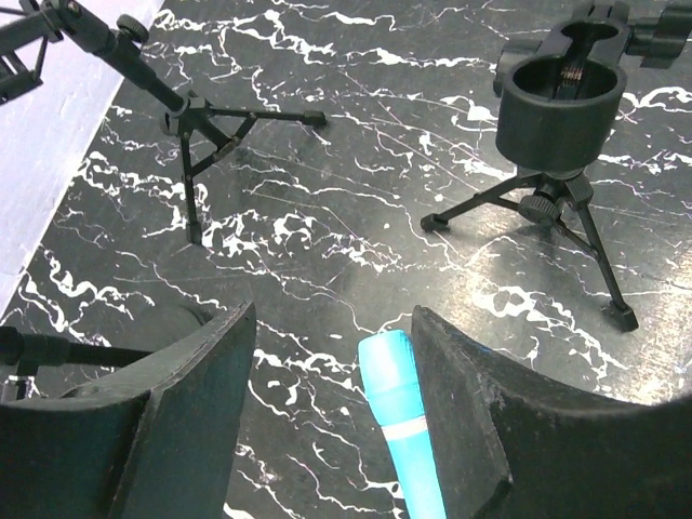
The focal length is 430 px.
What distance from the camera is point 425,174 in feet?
1.18

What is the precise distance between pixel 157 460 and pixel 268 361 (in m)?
0.31

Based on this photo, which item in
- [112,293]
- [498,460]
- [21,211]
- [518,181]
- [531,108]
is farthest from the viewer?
[21,211]

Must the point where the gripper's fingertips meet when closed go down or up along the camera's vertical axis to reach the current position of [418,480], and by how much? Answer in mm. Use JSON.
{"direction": "down", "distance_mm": 123}

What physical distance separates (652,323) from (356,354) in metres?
0.21

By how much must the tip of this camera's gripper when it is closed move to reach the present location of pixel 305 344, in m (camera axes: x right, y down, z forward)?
(-0.026, 0.051, 0.213)

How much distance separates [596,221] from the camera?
0.999 ft

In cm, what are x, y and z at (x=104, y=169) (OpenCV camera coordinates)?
(-28.5, -11.4, 51.3)

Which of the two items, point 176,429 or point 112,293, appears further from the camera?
point 112,293

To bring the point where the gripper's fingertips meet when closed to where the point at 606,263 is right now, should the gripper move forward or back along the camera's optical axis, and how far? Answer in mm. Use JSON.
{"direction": "forward", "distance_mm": 106}

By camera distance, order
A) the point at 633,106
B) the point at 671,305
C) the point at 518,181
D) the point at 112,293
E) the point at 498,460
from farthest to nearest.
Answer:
the point at 112,293 → the point at 633,106 → the point at 671,305 → the point at 518,181 → the point at 498,460

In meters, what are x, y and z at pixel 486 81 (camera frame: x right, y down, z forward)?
(0.127, -0.156, 0.362)

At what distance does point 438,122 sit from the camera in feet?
1.21

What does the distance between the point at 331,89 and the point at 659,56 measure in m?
0.32

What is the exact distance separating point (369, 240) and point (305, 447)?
7.00 inches

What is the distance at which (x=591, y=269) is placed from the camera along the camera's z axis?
29.8 cm

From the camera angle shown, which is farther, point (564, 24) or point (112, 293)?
point (112, 293)

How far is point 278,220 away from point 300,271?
0.06 m

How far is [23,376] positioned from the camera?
0.922ft

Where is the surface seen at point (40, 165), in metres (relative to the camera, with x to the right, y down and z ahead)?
(-0.356, -0.116, 0.500)

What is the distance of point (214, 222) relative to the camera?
0.43 m

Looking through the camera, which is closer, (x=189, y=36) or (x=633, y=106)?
(x=633, y=106)

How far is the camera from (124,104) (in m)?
0.53

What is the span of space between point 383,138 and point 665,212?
22.2 cm

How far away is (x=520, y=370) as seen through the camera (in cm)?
8.9

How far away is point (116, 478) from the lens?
0.06 meters

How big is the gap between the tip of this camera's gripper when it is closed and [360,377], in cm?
20.4
